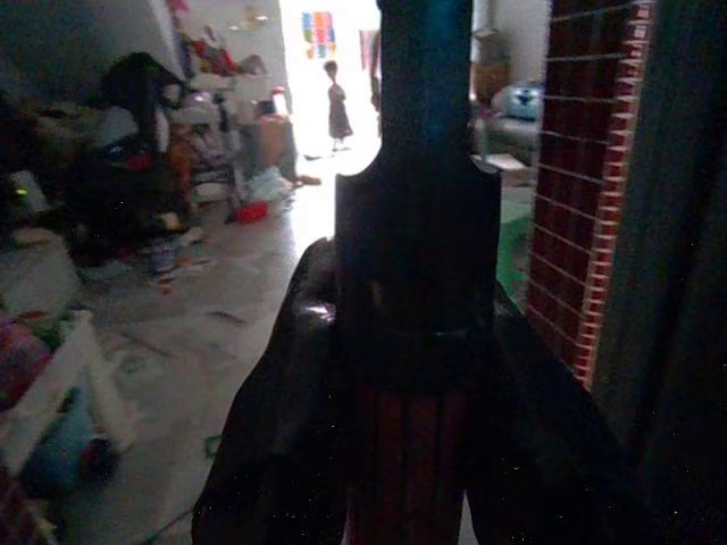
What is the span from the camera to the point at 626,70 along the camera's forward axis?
1.689 feet

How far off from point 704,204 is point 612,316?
0.175 metres

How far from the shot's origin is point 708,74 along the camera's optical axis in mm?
510

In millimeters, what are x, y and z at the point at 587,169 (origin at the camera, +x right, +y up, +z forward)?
(280, 130, 585)

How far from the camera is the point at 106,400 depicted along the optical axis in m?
1.057

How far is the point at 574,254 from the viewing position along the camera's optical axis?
630 mm

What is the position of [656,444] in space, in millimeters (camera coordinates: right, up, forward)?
(435, -261, 692)

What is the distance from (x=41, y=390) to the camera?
841 millimetres

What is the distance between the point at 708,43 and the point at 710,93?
0.053 metres

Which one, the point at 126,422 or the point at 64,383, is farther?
the point at 126,422

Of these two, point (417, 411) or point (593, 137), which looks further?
point (593, 137)

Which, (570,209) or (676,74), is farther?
(570,209)

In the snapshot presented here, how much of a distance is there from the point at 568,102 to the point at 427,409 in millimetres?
648

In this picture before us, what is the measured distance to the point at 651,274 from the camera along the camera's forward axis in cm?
60.5

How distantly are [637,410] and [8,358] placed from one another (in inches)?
41.38

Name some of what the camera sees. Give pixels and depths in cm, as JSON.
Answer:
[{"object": "red handle", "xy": [400, 454], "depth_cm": 6.8}]

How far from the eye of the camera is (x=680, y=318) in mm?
608

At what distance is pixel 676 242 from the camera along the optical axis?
0.585 metres
